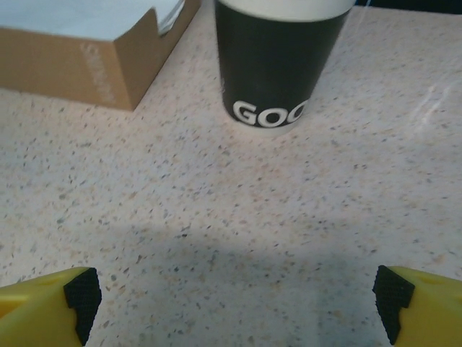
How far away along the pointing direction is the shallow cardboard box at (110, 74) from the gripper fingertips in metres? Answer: 0.143
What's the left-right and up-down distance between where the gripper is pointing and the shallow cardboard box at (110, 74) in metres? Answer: left 0.089, up 0.049
